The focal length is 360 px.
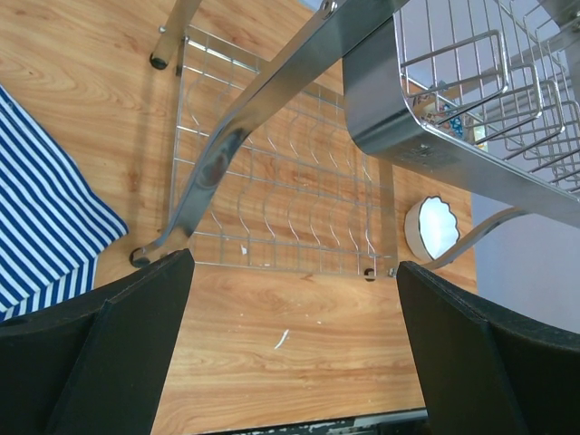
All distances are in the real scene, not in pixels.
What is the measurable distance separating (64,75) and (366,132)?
16.17 inches

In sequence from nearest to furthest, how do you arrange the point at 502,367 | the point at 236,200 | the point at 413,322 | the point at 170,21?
the point at 502,367 < the point at 413,322 < the point at 170,21 < the point at 236,200

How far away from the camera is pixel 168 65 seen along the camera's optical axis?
475 mm

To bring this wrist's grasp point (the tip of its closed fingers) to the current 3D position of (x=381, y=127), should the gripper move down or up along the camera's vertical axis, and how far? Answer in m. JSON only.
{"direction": "up", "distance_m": 0.054}

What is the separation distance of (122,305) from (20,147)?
36.0 centimetres

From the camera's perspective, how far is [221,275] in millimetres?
466

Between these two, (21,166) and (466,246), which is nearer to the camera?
(21,166)

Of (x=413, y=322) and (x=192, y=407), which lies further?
(x=192, y=407)

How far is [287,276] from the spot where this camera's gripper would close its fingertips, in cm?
38.4

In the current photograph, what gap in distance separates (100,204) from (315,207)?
318mm

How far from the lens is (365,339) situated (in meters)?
0.596

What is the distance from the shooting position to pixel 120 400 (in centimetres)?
9.3

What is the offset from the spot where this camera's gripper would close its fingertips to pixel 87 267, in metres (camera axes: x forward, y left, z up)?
(0.217, 0.217, -0.031)

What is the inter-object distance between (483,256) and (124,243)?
836 millimetres

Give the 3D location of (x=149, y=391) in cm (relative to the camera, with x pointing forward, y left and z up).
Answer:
(11.1, 4.6, -5.4)

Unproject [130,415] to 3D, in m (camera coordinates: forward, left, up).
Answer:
(0.099, 0.047, -0.055)

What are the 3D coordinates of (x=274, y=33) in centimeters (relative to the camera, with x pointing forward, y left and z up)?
(60.1, 3.7, 32.0)

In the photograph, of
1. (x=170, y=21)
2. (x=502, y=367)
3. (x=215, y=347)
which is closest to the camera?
(x=502, y=367)

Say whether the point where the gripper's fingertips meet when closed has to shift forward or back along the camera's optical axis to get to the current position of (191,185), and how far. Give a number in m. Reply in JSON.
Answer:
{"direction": "forward", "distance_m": 0.100}

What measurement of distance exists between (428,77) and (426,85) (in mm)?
22

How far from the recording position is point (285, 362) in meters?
0.499

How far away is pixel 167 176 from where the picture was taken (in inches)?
17.65

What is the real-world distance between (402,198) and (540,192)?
0.534 m

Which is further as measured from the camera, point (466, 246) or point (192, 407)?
point (466, 246)

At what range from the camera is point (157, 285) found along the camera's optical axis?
0.114 metres

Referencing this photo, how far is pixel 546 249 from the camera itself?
786mm

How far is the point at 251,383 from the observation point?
463 millimetres
